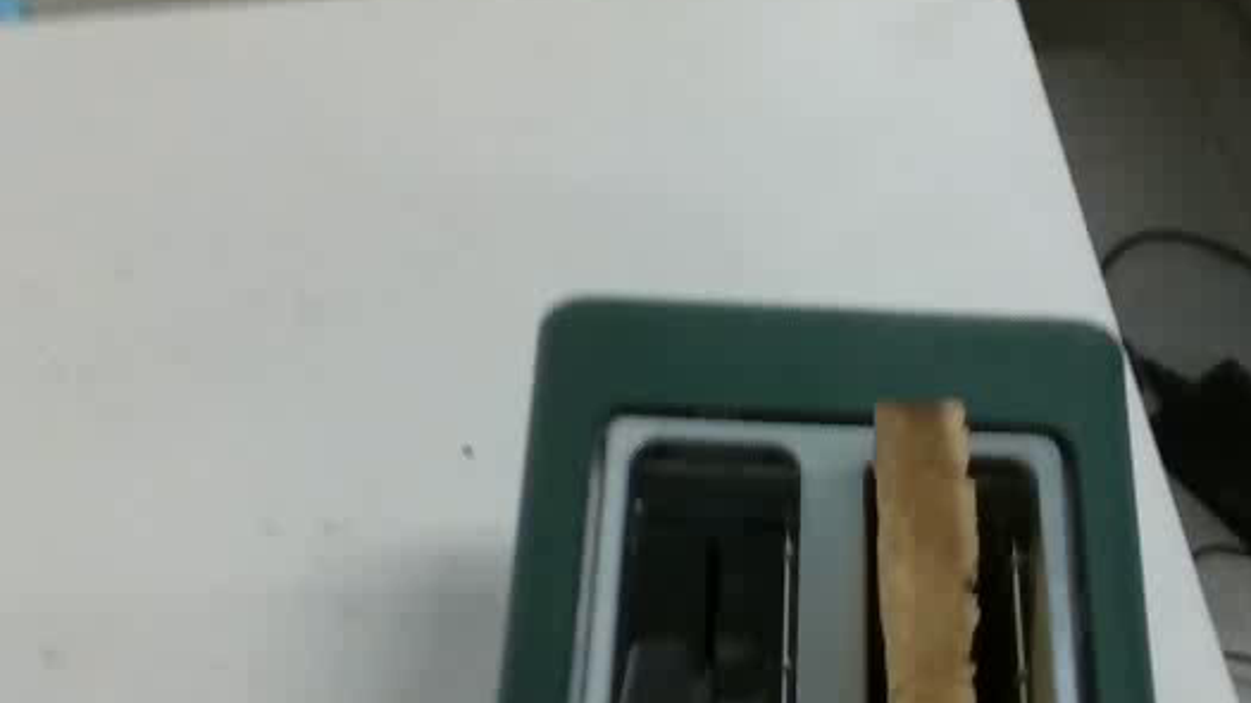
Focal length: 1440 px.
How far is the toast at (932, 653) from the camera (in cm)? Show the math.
Real span ≈ 1.4 cm
Opposite edges: (886, 654), (974, 653)
Apparent span = sqrt((974 - 886)^2 + (654 - 653)^2) = 88 px
Depth = focal length * real span / apparent span = 1440 * 1.4 / 88 = 22.9 cm
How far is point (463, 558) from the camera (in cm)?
47.0
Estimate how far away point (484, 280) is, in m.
0.52
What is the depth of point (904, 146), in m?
0.55
